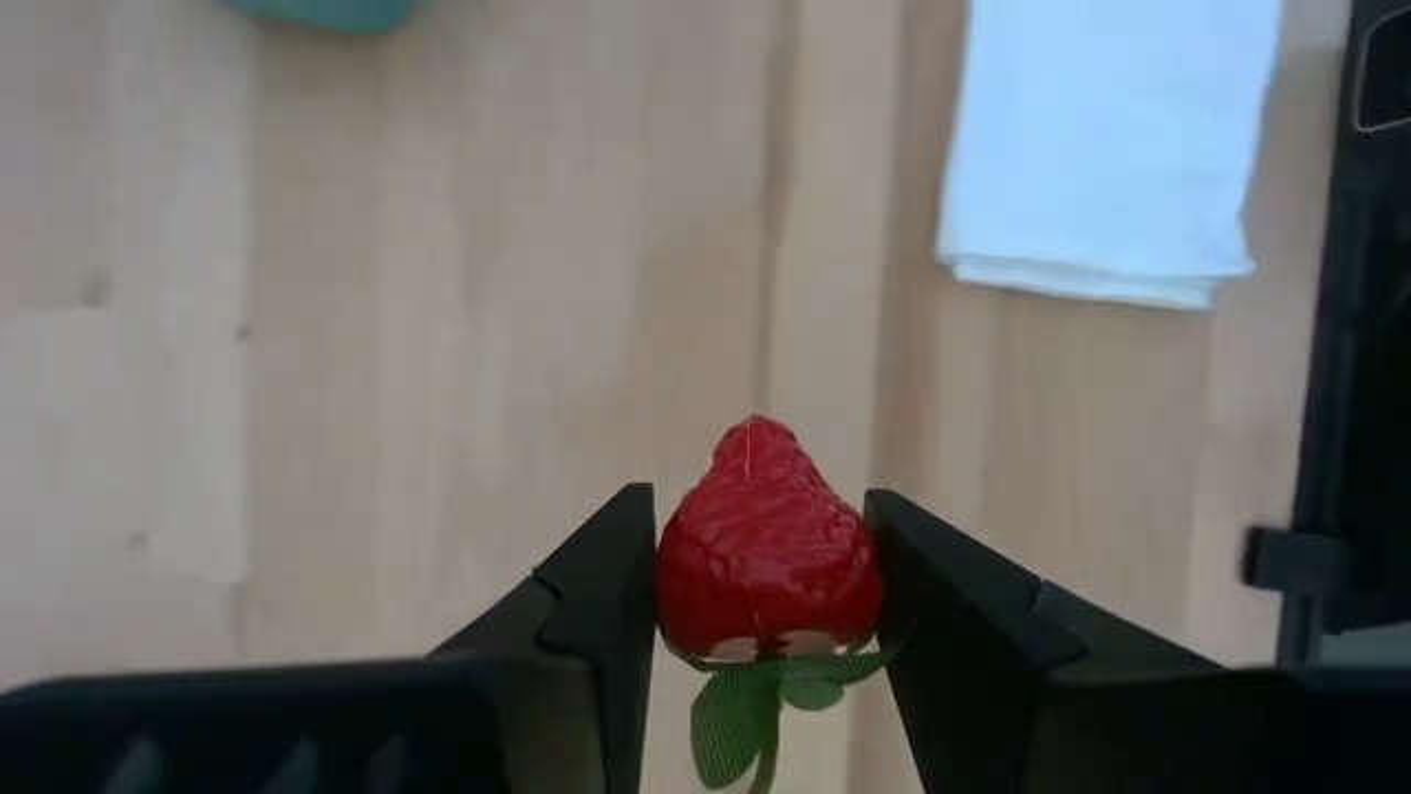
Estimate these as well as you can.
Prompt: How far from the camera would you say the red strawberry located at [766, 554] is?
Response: Approximately 3.4 in.

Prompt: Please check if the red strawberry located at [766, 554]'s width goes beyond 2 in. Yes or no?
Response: No.

